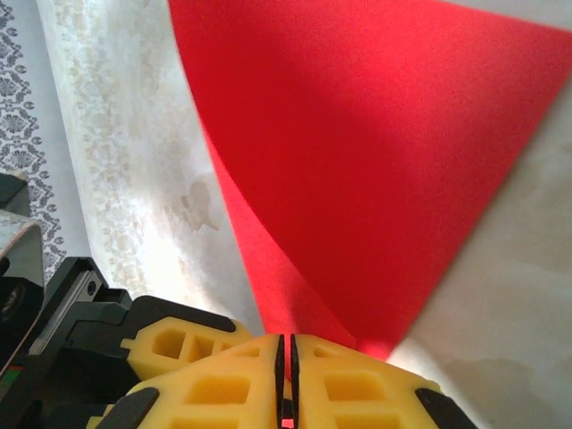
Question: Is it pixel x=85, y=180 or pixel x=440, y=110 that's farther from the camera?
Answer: Pixel x=85, y=180

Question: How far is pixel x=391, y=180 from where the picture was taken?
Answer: 8.2cm

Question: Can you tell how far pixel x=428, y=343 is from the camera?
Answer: 8.8cm

